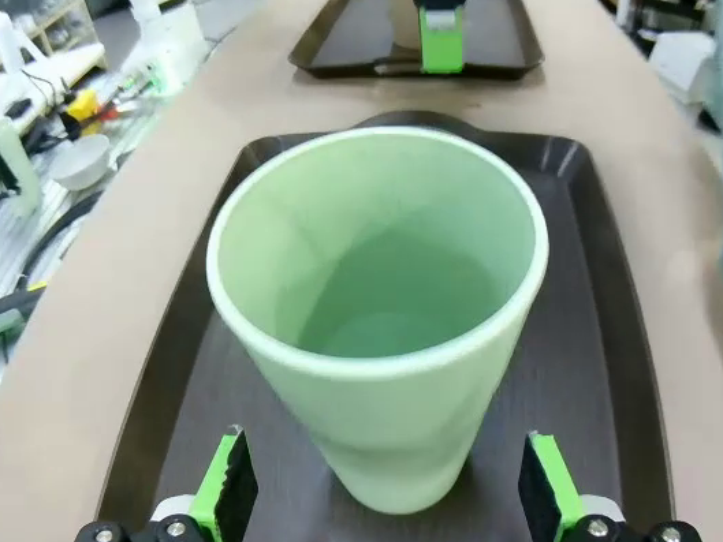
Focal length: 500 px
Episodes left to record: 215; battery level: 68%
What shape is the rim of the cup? The rim of the cup is round.
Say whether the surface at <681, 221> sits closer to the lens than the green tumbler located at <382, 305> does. No
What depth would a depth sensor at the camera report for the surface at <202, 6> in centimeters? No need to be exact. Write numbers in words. Three hundred seventy-two centimetres
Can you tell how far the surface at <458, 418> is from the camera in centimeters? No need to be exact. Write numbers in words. Thirteen centimetres
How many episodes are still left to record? There are 215 episodes left to record.
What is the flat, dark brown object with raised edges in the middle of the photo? It is a tray.
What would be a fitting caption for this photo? A pale green cup stands on a dark tray in front of a gripper's open fingers.
